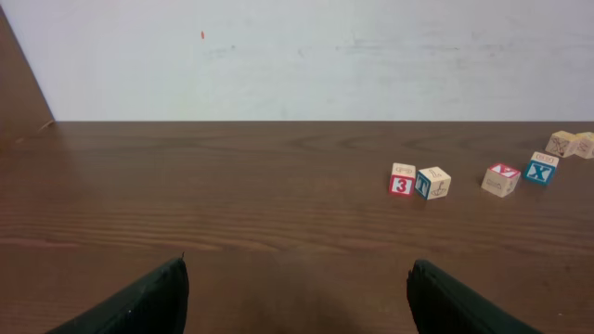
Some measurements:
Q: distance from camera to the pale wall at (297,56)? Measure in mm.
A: 543 mm.
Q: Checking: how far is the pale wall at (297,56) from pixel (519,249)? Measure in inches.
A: 17.2 in.
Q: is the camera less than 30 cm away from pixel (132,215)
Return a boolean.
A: False
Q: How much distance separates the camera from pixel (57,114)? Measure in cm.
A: 63.0 cm.
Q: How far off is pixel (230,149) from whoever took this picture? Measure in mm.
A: 511 mm.
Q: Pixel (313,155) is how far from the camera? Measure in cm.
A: 49.0 cm.
